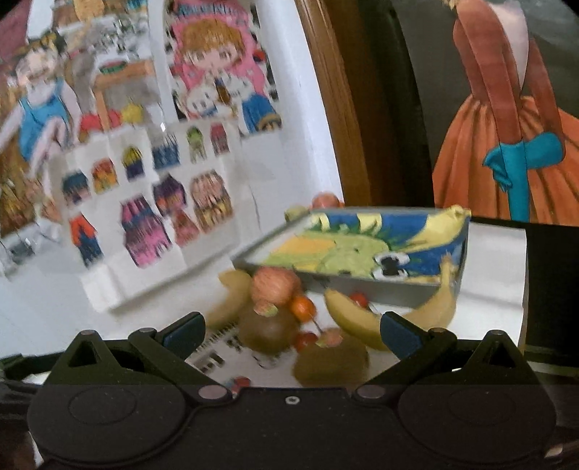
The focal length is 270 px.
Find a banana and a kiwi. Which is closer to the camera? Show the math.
Banana: pixel (236, 281), depth ≈ 40.2 cm
Kiwi: pixel (268, 328), depth ≈ 26.4 cm
Compare the depths: 26.4 < 40.2
Answer: kiwi
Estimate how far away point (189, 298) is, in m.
0.433
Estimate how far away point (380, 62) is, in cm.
61.5
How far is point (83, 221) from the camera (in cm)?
32.4
